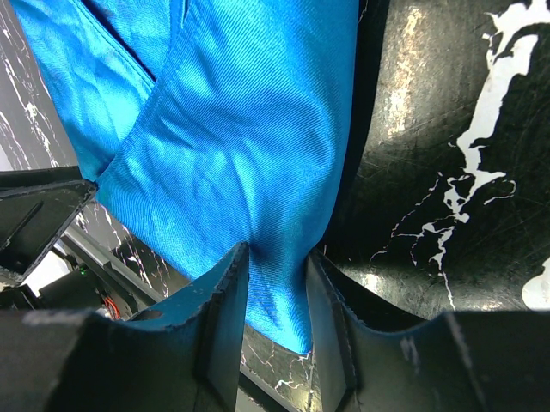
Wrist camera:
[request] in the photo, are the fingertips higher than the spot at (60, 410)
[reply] yes
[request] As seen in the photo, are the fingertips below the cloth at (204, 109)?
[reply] yes
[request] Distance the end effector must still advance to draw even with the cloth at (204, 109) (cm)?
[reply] ~4.1 cm
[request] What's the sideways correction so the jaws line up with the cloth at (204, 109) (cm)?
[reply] 2.9 cm to the left
